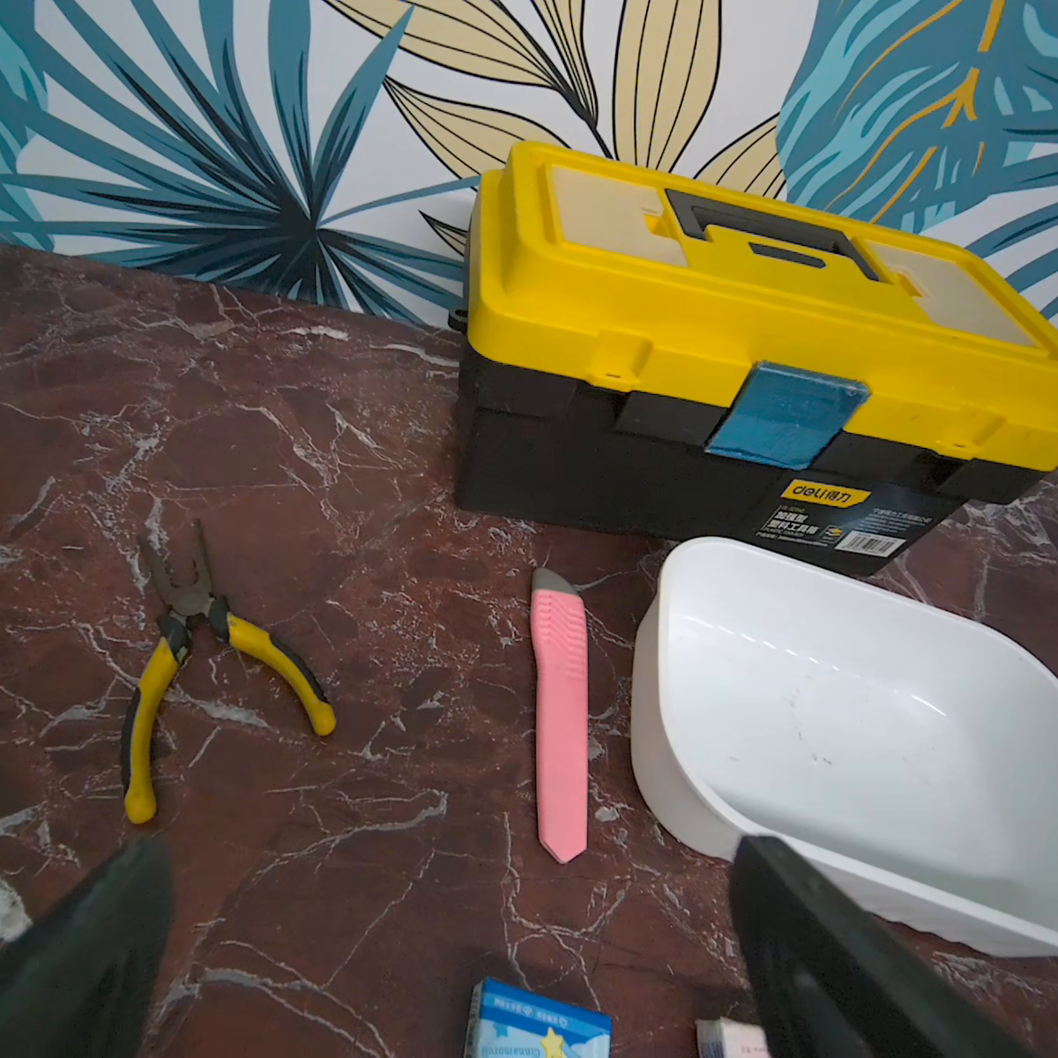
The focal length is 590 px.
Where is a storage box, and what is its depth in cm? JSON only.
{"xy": [782, 376], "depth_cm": 30.8}
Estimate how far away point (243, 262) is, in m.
0.543
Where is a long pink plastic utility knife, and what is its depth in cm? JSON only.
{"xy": [559, 611], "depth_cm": 36.5}
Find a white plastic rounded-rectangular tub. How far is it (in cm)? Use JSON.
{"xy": [841, 718], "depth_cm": 36.7}
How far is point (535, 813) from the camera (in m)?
0.304
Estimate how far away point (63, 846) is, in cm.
25.8
